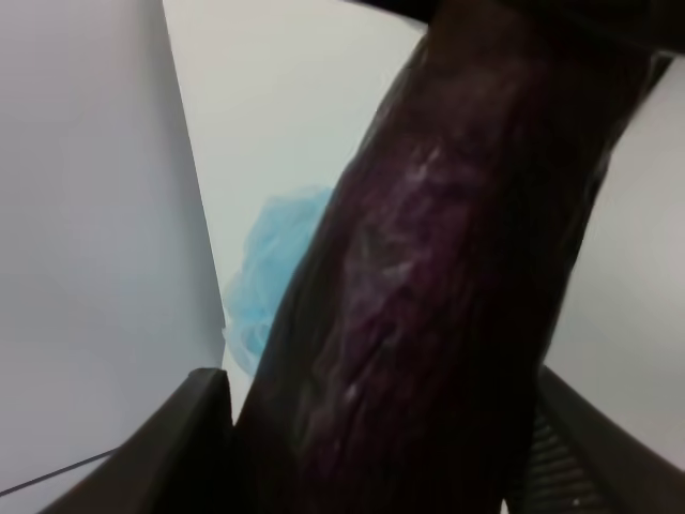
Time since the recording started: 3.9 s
Which is at a greater distance from the camera, point column 596, row 346 or point column 450, row 101?
Point column 596, row 346 is the more distant one.
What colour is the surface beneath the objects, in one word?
White
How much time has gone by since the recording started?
3.9 seconds
In this picture, how far from the camera is the eggplant near column 428, row 269?
That's 82 mm.
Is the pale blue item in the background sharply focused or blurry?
Somewhat blurry
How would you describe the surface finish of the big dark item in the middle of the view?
It is glossy, with uneven purple highlights.
depth from camera for point column 74, row 125
That's 552 mm.
